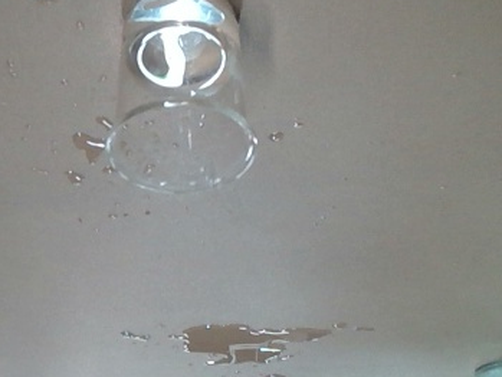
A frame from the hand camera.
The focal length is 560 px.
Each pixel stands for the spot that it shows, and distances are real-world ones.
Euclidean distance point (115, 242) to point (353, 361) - 344 millimeters
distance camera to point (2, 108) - 247 millimeters
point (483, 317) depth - 510 millimeters
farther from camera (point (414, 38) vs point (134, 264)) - Point (134, 264)
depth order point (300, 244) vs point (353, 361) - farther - Point (353, 361)
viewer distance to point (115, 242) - 359 millimeters
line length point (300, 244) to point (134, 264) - 115 millimeters
